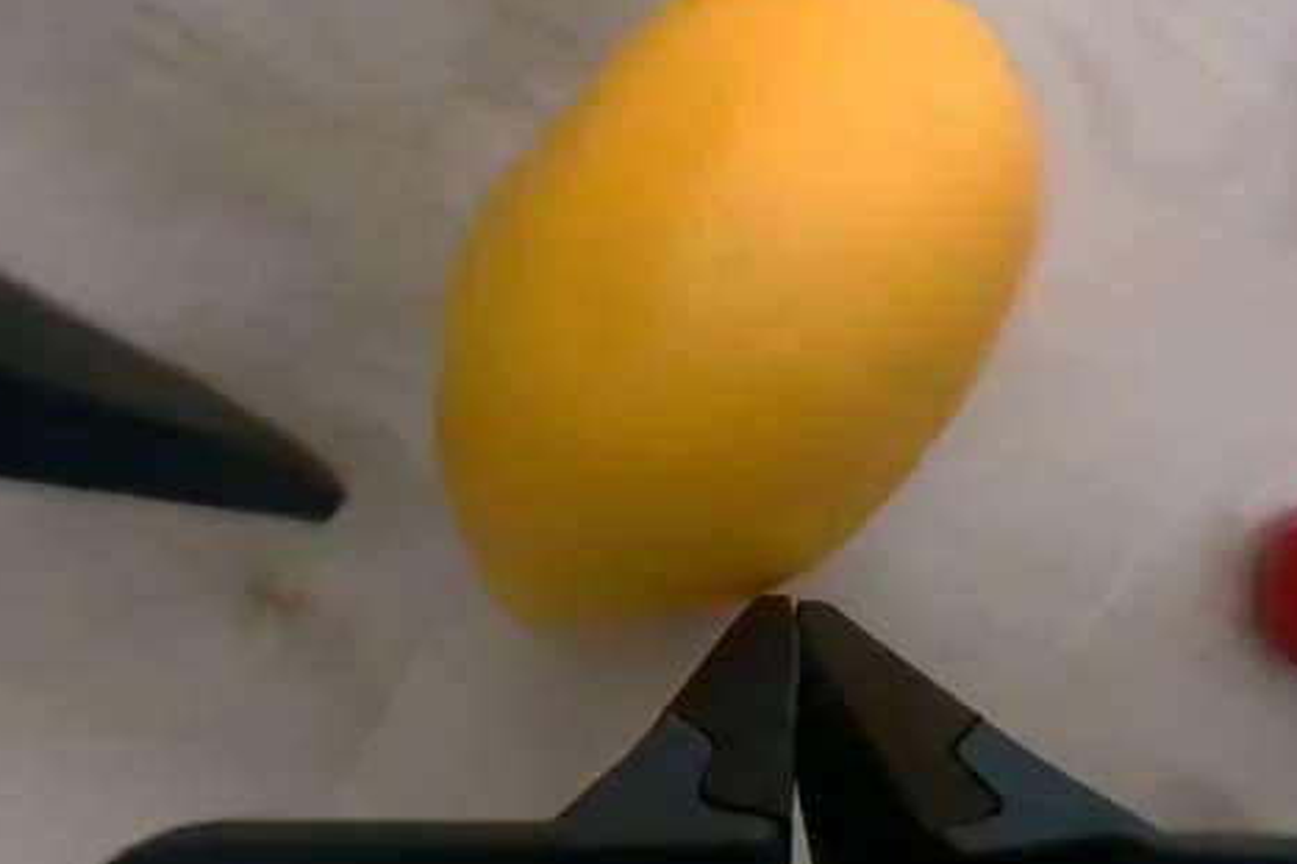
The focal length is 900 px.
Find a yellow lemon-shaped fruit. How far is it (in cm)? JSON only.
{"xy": [740, 265], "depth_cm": 7.8}
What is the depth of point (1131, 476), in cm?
12.7
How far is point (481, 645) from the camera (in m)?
0.128
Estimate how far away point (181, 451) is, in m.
0.083
